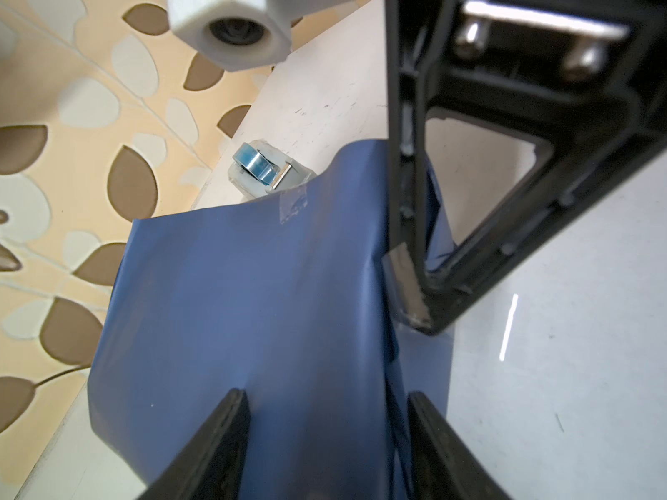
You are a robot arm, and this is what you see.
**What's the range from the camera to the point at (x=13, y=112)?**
Estimated at 34.9cm.

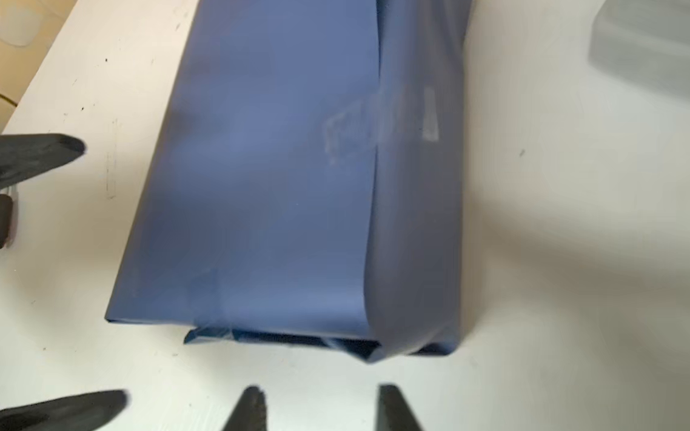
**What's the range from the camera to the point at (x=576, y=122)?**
Estimated at 18.5cm.

